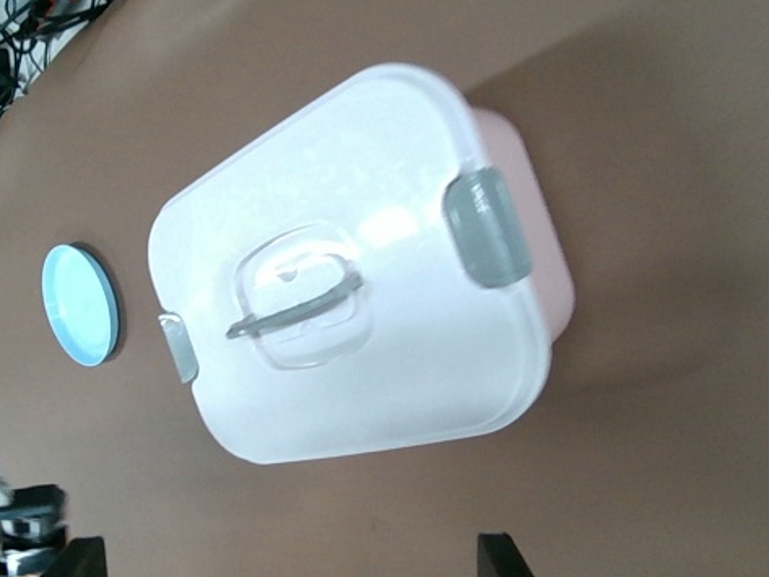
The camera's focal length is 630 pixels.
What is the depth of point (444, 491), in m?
0.612
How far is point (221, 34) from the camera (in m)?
0.651
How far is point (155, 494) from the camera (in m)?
0.962
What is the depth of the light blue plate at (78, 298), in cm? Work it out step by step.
Actual size: about 18.0 cm
Edge pixels: (62, 245), (98, 362)
Apparent size = sqrt((98 - 62)^2 + (362 - 245)^2) = 122 px
Depth = focal length * actual size / apparent size = 630 * 18.0 / 122 = 93.0 cm
